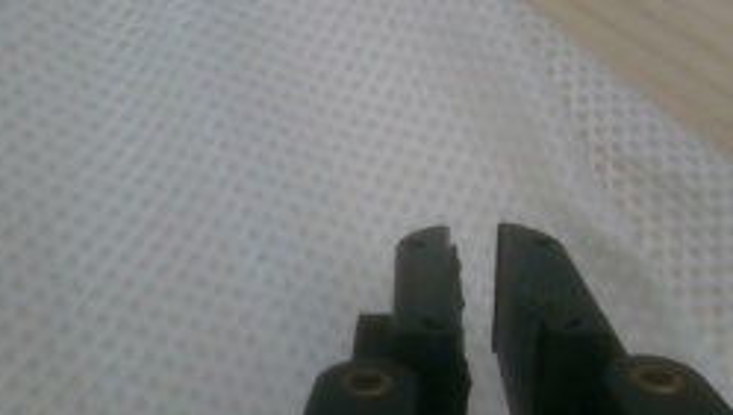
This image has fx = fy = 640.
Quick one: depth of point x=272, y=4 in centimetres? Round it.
~16 centimetres.
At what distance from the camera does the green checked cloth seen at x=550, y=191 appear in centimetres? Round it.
Not visible.
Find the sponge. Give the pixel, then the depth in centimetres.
Sponge not found.
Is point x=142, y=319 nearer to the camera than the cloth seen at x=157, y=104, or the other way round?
Point x=142, y=319.
